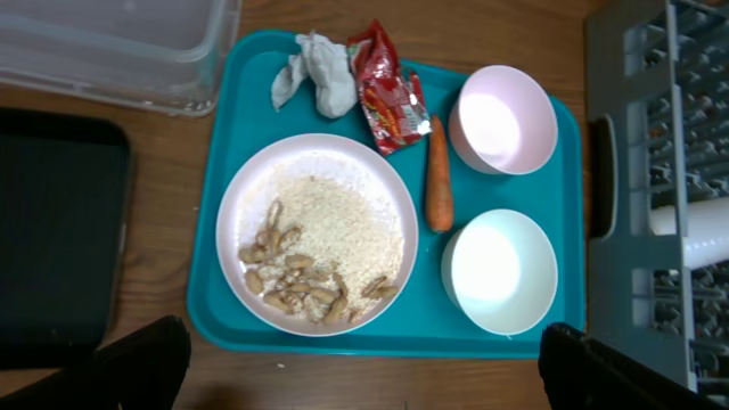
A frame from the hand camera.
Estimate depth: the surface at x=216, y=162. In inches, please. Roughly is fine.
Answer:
The depth is 13 inches.
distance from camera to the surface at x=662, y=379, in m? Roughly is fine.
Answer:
Estimated at 0.06 meters.
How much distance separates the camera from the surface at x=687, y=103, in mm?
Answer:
The depth is 462 millimeters.
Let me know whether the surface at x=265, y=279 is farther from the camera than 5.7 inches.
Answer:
Yes
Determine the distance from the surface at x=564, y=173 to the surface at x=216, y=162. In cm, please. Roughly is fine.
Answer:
About 39 centimeters apart.
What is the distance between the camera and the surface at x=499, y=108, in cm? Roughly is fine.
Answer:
42 centimeters or so.
